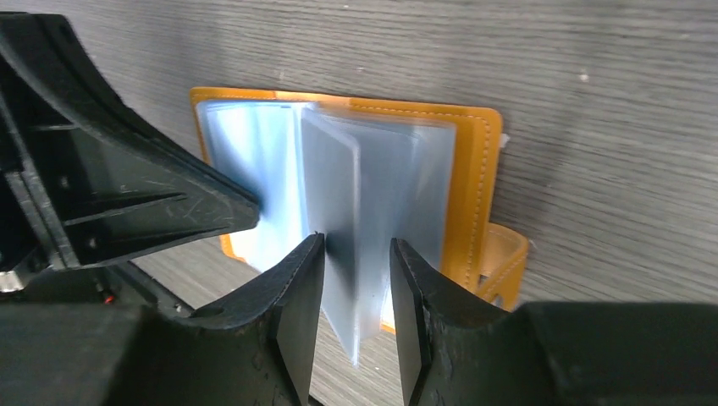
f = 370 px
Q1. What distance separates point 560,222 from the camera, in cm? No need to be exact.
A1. 12 cm

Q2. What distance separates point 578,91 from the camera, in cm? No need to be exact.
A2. 11 cm

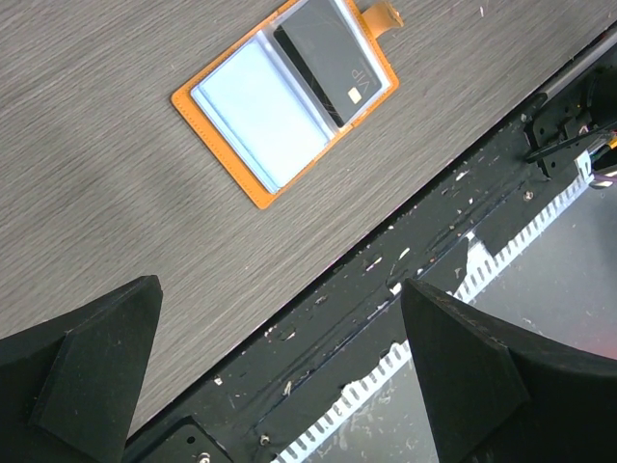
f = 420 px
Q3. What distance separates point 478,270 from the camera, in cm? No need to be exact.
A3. 43 cm

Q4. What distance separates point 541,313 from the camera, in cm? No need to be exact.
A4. 49 cm

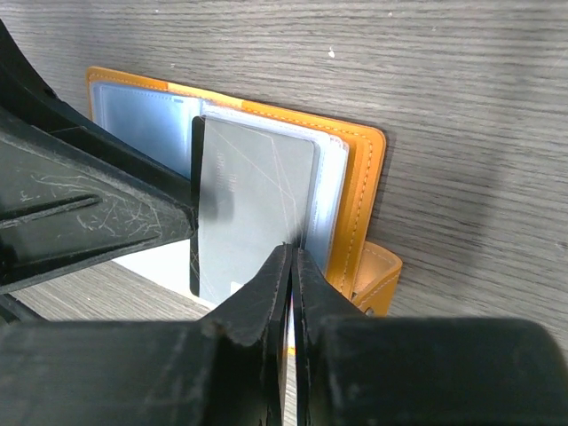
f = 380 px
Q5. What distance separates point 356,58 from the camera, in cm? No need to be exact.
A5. 13 cm

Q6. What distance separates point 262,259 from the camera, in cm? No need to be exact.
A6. 16 cm

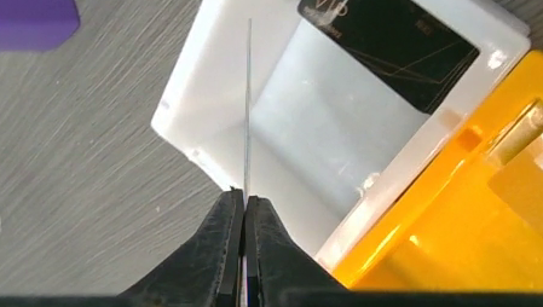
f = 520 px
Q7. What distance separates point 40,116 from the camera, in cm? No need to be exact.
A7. 50 cm

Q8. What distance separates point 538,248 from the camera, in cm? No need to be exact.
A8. 25 cm

